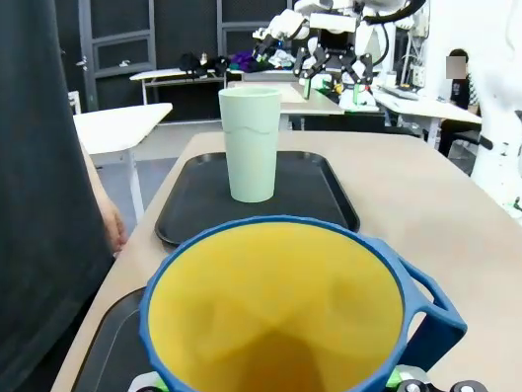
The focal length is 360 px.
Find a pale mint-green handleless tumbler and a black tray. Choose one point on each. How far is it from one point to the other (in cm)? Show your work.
Pale mint-green handleless tumbler: pixel (251, 109), depth ~ 44.3 cm
Black tray: pixel (310, 192), depth ~ 55.9 cm
Offset in the image plane ~ 12.7 cm
Depth offset = 55.9 - 44.3 = 11.6 cm
Distance = sqrt(offset in the image plane**2 + depth offset**2) = sqrt(12.7**2 + 11.6**2) = 17.2 cm
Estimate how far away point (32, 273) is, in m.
0.286
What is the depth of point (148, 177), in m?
2.864
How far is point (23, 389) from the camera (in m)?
0.265
